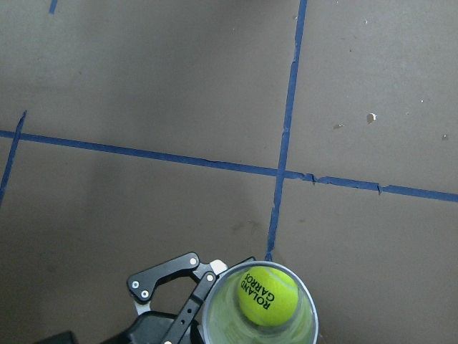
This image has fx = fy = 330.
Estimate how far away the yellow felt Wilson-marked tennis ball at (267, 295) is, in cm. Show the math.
Real size ~ 4.3 cm
Edge pixels: (261, 325), (273, 268)
Apparent size = sqrt((273 - 261)**2 + (325 - 268)**2) = 58 px
Distance = focal length * real size / apparent size = 330 * 4.3 / 58 = 24.5 cm
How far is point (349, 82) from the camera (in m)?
0.453
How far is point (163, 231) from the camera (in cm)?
44.8
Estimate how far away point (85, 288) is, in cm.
44.7
